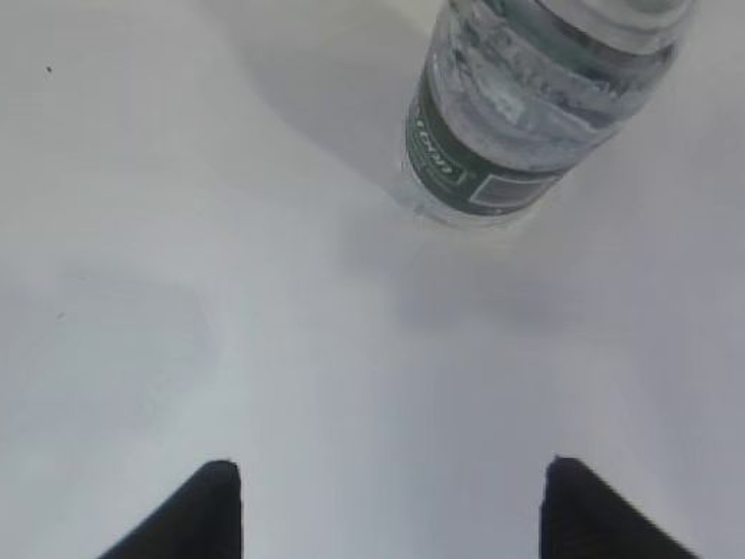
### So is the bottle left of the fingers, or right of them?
right

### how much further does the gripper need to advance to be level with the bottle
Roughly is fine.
7 centimeters

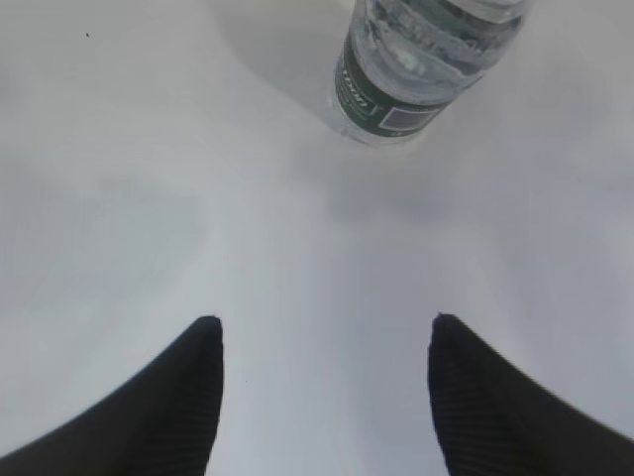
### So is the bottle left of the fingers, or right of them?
right

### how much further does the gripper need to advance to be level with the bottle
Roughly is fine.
8 centimeters

